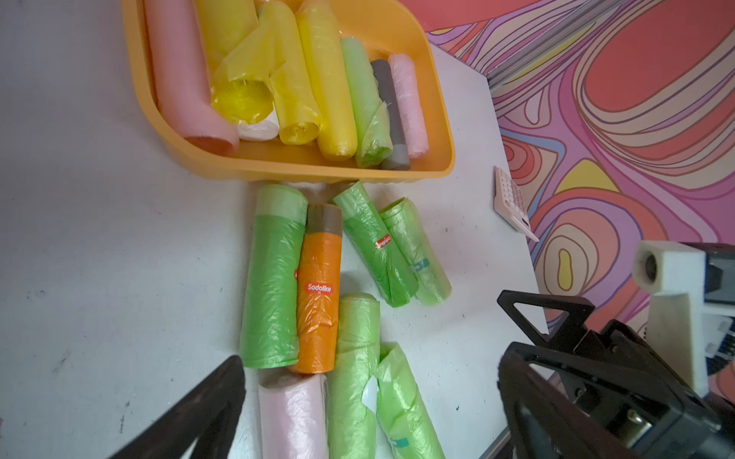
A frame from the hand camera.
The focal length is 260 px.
The straight-line distance between the gripper tips and the pink roll at pixel (402, 64) is 394 mm.
The straight-line distance between the gripper tips and the light green roll at pixel (399, 215) is 235 mm.
